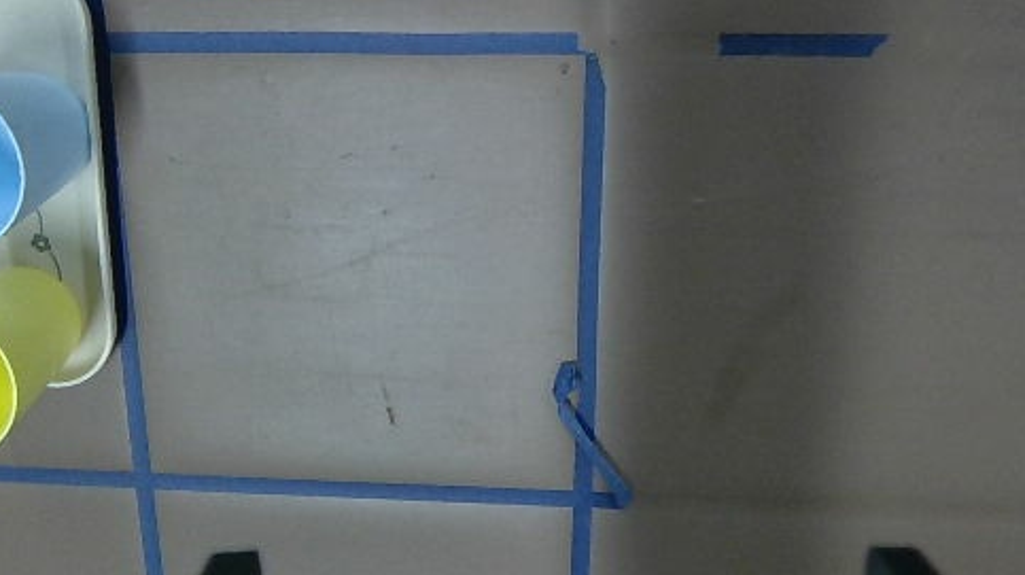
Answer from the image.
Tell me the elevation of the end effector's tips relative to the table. 321 mm
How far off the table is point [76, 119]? 17 mm
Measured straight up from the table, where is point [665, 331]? 0 mm
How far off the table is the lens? 460 mm
